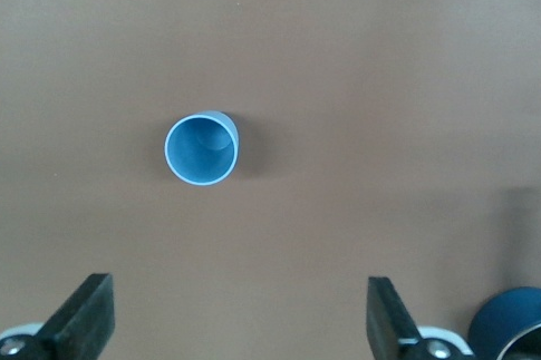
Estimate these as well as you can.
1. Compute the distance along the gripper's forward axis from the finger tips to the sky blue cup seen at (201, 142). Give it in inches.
15.9 in
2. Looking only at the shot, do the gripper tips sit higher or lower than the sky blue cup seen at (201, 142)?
Lower
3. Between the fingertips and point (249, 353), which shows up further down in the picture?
Point (249, 353)
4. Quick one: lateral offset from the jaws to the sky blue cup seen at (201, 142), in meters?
Left: 0.079 m
